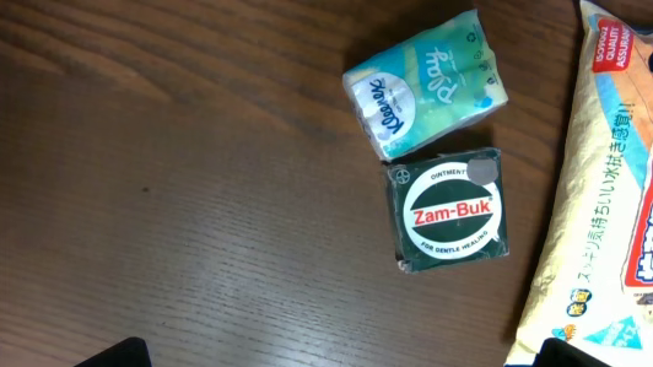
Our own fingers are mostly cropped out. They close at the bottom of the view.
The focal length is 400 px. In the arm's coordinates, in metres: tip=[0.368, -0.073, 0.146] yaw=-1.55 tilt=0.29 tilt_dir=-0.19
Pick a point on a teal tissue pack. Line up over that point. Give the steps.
Teal tissue pack: pixel (425, 87)
Where the gripper would land: (322, 232)
Error right in the picture ≈ 0.052 m
Error up in the picture ≈ 0.082 m
Picture right, in the arm's axes = (cos(yaw), sin(yaw)) = (cos(-1.55), sin(-1.55)) = (0.021, -1.000)
Picture up, in the arm's axes = (-sin(yaw), cos(yaw)) = (1.000, 0.021)
Move = error right × picture right + error up × picture up = 0.052 × (0.021, -1.000) + 0.082 × (1.000, 0.021) = (0.083, -0.050) m
Target = tip + move = (0.368, -0.073) + (0.083, -0.050) = (0.451, -0.123) m
Length of the move = √(0.083² + (-0.050)²) = 0.097 m
Lined up to begin with (within 0.02 m)? 0.097 ≥ 0.02, so no
